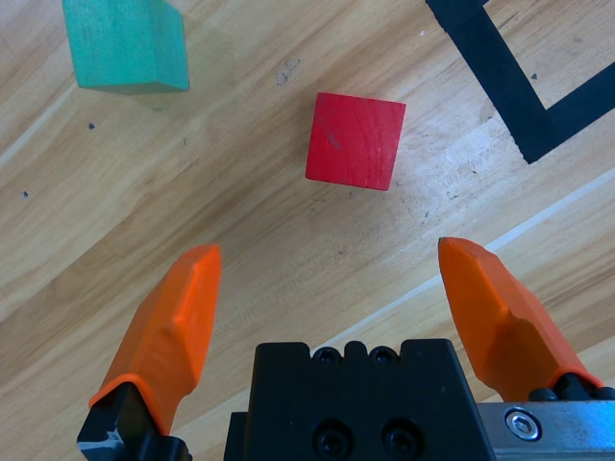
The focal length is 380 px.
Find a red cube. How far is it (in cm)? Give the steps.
Position in the image: (355, 141)
Opposite edges: (310, 135), (398, 147)
Span in pixels = √((398 - 310)² + (147 - 135)²) = 89 px
Real span ≈ 4.0 cm
Distance from the camera = focal length × real span / span in pixels = 380 × 4.0 / 89 = 17.1 cm
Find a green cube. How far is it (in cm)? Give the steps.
Position in the image: (126, 43)
Opposite edges: (70, 47), (185, 47)
Span in pixels = 185 - 70 = 115 px
Real span ≈ 5.5 cm
Distance from the camera = focal length × real span / span in pixels = 380 × 5.5 / 115 = 18.2 cm
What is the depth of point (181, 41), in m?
0.20
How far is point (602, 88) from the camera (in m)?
0.19
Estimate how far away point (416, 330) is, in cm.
23.6
